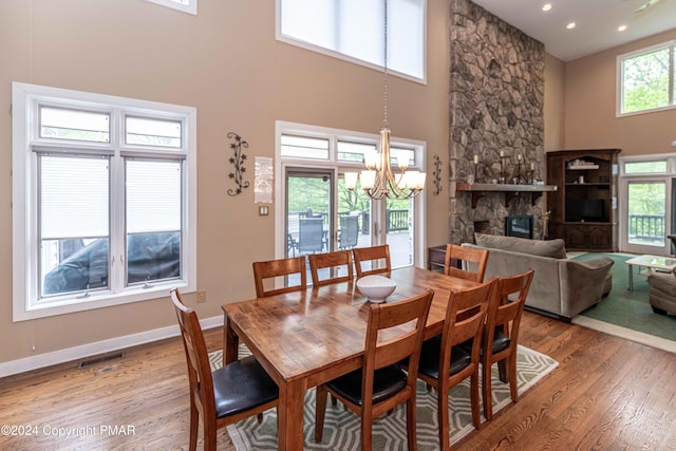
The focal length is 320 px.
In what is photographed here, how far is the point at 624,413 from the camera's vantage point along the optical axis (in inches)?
87.9

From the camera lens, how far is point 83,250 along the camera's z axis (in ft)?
10.2

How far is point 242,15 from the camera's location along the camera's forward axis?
3668 millimetres

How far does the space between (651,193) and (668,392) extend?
25.1ft

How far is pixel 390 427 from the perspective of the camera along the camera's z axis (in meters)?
2.09

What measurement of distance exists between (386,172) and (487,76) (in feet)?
16.7

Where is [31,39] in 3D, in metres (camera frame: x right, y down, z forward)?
(-2.59, -1.57, 2.70)

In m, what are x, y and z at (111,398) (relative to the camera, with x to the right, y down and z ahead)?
(-1.70, 1.30, 2.40)

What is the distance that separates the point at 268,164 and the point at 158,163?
1.18 metres

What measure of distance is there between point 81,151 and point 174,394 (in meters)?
2.36

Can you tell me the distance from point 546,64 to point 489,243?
22.3 feet

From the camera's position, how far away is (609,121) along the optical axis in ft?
27.1

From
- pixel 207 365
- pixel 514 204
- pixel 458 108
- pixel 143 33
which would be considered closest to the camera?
pixel 207 365

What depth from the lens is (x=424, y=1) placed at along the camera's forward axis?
538cm

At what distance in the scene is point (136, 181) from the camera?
3.30m

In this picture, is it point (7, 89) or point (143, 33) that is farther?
point (143, 33)

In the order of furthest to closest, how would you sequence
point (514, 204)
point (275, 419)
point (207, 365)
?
point (514, 204)
point (275, 419)
point (207, 365)

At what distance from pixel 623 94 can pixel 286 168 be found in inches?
360

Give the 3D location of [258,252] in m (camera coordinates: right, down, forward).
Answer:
(-0.98, 0.34, 3.93)

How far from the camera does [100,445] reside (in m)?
1.96

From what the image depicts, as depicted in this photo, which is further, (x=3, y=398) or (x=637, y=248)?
(x=637, y=248)

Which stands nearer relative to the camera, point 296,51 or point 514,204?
point 296,51

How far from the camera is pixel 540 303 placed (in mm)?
3973
